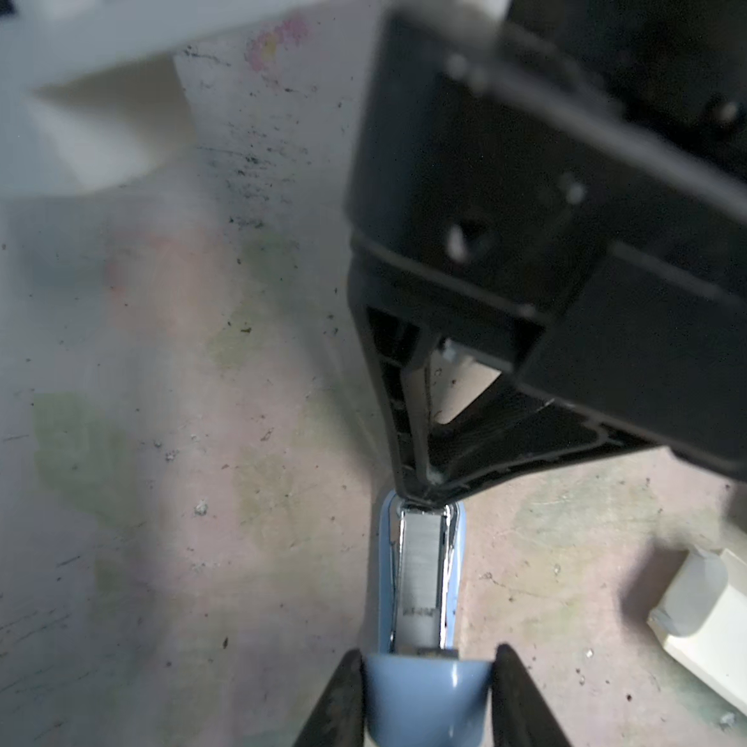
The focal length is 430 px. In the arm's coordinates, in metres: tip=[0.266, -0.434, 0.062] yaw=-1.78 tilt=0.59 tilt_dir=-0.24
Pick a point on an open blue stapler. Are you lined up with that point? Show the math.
Open blue stapler: at (422, 583)
Going straight down, the gripper lands at: (422, 667)
Offset right in the image ≈ 0.001 m
Offset up in the image ≈ 0.007 m
Image right, in the arm's axes = (cos(yaw), sin(yaw)) = (cos(-1.78), sin(-1.78)) = (-0.208, -0.978)
Image up, in the arm's axes = (-sin(yaw), cos(yaw)) = (0.978, -0.208)
Move = offset right * image right + offset up * image up = 0.001 * (-0.208, -0.978) + 0.007 * (0.978, -0.208) = (0.007, -0.002) m
Target = tip + move = (0.266, -0.434) + (0.007, -0.002) = (0.273, -0.436) m
Length of the move = sqrt(0.007^2 + (-0.002)^2) = 0.007 m
Lined up (within 0.02 m)? 0.007 < 0.02, so yes
